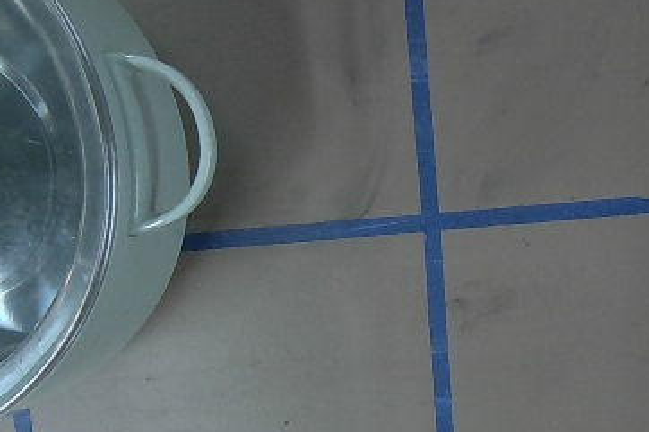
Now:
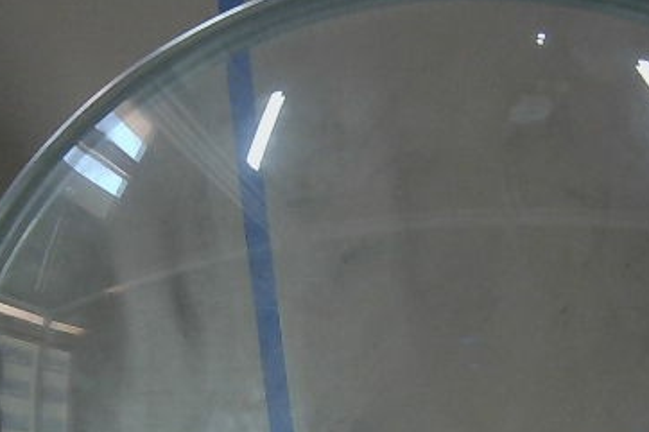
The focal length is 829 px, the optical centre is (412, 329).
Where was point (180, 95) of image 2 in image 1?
out of view
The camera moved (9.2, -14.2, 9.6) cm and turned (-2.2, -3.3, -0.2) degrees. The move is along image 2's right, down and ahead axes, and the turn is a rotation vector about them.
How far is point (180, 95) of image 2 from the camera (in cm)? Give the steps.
Same point in image 1: out of view, so can't triangulate
Estimated depth ≈ 18.6 cm
